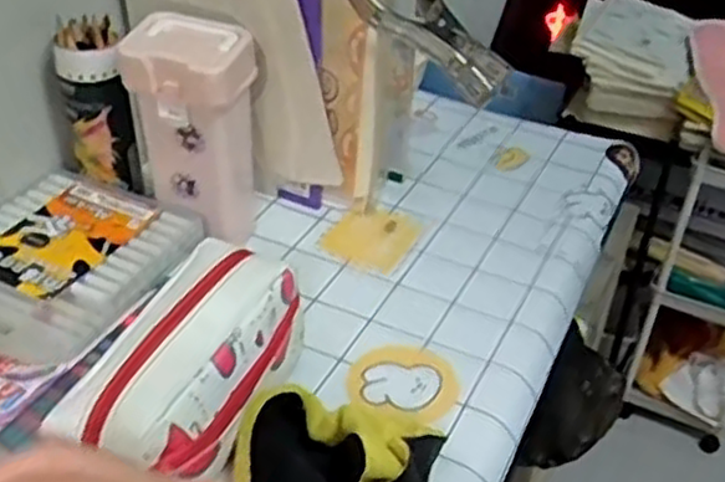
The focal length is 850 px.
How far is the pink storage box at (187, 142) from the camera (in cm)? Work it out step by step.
Edge pixels: (212, 20), (210, 236)
True size: about 16.3 cm
Size in the image = sqrt((212 - 210)^2 + (236 - 20)^2) = 216 px
Depth = focal length * true size / size in the image = 850 * 16.3 / 216 = 64.1 cm
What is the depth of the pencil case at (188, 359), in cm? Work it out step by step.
Edge pixels: (289, 266), (121, 455)
True size: about 15.6 cm
Size in the image = sqrt((289 - 121)^2 + (455 - 266)^2) = 253 px
Depth = focal length * true size / size in the image = 850 * 15.6 / 253 = 52.4 cm
